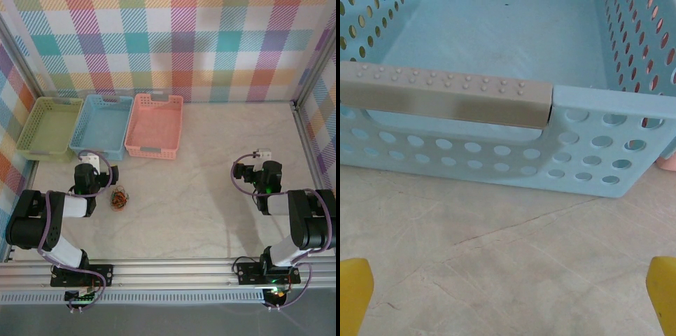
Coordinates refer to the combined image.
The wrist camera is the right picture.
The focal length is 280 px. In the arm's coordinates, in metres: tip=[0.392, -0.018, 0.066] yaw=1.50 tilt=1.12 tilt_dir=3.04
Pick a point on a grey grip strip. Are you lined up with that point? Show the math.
Grey grip strip: pixel (442, 95)
Going straight down, the gripper lands at: (503, 305)
Offset right in the image ≈ -0.026 m
Offset up in the image ≈ 0.052 m
Image right, in the arm's axes = (cos(yaw), sin(yaw)) = (cos(1.50), sin(1.50)) = (0.071, 0.997)
Image up, in the arm's axes = (-sin(yaw), cos(yaw)) = (-0.997, 0.071)
Move = offset right * image right + offset up * image up = -0.026 * (0.071, 0.997) + 0.052 * (-0.997, 0.071) = (-0.054, -0.022) m
Target = tip + move = (0.392, -0.018) + (-0.054, -0.022) = (0.338, -0.040) m
Distance to move = sqrt((-0.054)^2 + (-0.022)^2) = 0.058 m
Lined up (within 0.02 m)? 0.058 >= 0.02, so no
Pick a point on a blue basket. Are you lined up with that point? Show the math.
Blue basket: pixel (636, 95)
Going straight down, the gripper lands at: (503, 305)
Offset right in the image ≈ 0.043 m
Offset up in the image ≈ 0.051 m
Image right, in the arm's axes = (cos(yaw), sin(yaw)) = (cos(1.50), sin(1.50)) = (0.071, 0.997)
Image up, in the arm's axes = (-sin(yaw), cos(yaw)) = (-0.997, 0.071)
Move = offset right * image right + offset up * image up = 0.043 * (0.071, 0.997) + 0.051 * (-0.997, 0.071) = (-0.048, 0.046) m
Target = tip + move = (0.392, -0.018) + (-0.048, 0.046) = (0.344, 0.028) m
Distance to move = sqrt((-0.048)^2 + 0.046^2) = 0.066 m
Lined up (within 0.02 m)? 0.066 >= 0.02, so no
